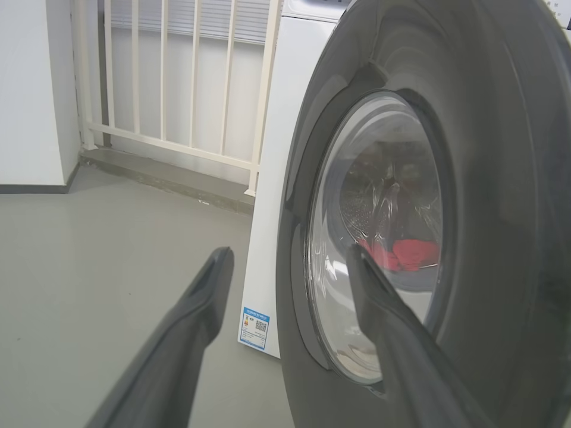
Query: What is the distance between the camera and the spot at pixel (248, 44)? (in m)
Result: 1.074 meters
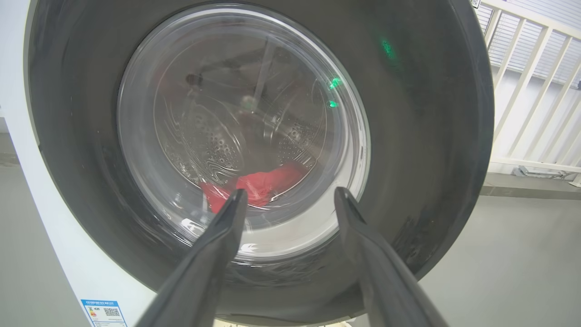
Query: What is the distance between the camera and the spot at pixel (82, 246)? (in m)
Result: 0.334 meters
